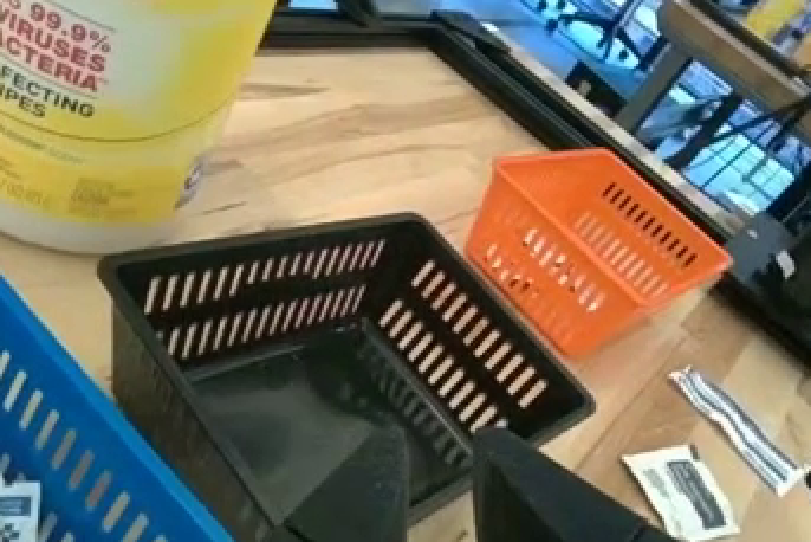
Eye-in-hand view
[request] my fingertips and the black tray located at (308, 337): how far apart?
A. 32 cm B. 47 cm C. 22 cm
[reply] C
[request] lateral delta fingertips to the orange tray located at (582, 268)
A. 10 cm to the left B. 10 cm to the right
[reply] B
[request] Going 70 cm along the direction the fingers point: short of the orange tray located at (582, 268) still?
A. Yes B. No
[reply] B
